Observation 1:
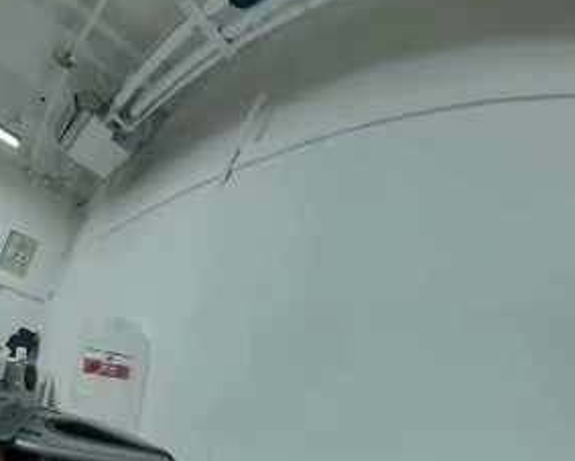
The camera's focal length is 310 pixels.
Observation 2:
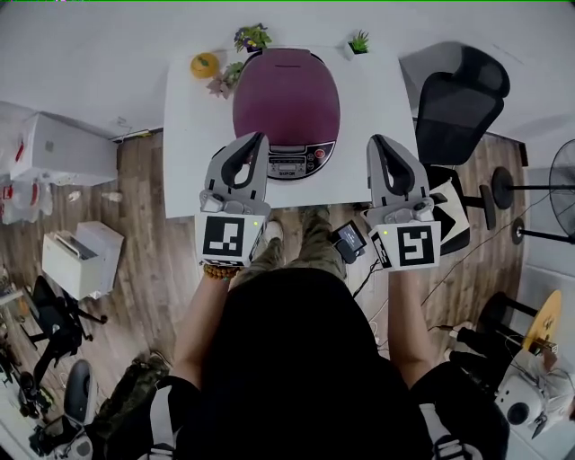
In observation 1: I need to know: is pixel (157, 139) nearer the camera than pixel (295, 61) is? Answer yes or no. no
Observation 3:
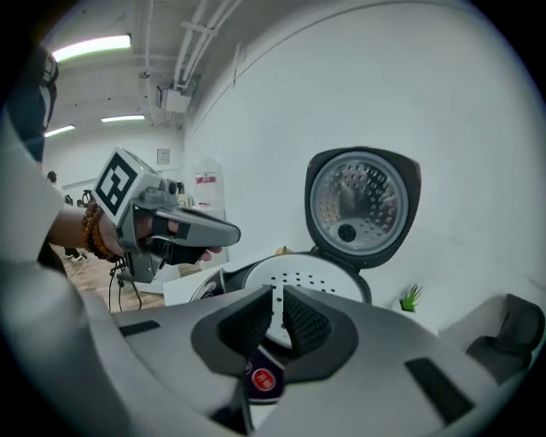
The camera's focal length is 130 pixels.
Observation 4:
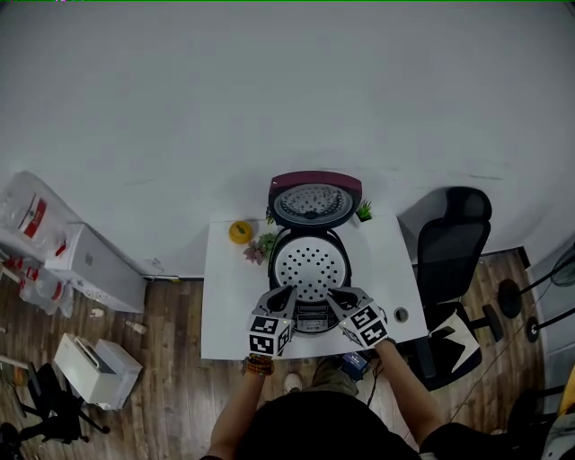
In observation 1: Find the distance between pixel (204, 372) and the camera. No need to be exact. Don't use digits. ninety-nine centimetres
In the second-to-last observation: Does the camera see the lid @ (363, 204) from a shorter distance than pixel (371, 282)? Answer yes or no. yes
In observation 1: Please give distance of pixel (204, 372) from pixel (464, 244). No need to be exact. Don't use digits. ninety centimetres
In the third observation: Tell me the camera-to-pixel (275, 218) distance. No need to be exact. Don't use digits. seventy-five centimetres
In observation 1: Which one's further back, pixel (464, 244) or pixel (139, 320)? pixel (139, 320)
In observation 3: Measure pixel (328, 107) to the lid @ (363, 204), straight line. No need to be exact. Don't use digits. forty-seven centimetres
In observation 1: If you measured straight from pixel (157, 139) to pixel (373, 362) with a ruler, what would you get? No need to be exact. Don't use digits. three hundred fifty-six centimetres
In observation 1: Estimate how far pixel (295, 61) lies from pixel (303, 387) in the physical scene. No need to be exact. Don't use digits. two hundred sixteen centimetres
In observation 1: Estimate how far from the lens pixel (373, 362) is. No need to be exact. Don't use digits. sixty-two centimetres
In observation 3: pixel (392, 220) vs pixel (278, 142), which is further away pixel (278, 142)
